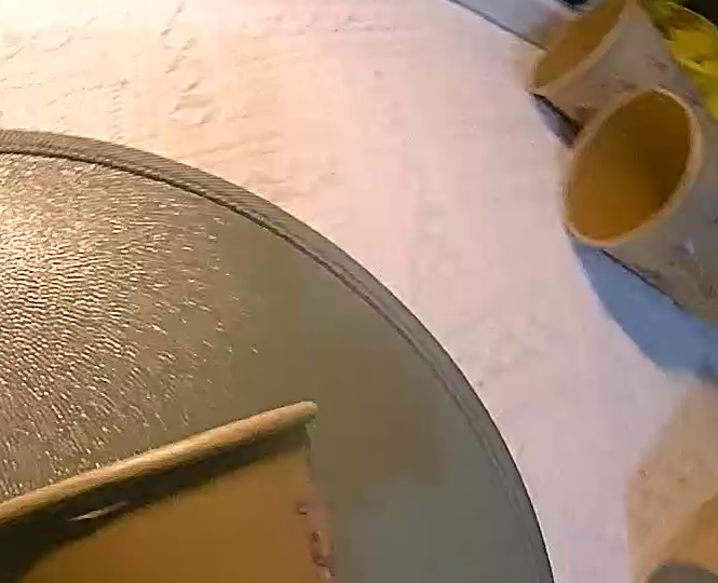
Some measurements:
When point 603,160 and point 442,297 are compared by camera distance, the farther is point 603,160.
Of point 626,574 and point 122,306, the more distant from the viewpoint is point 626,574.
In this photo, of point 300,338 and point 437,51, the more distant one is point 437,51.
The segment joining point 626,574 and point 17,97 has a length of 24.6 cm.
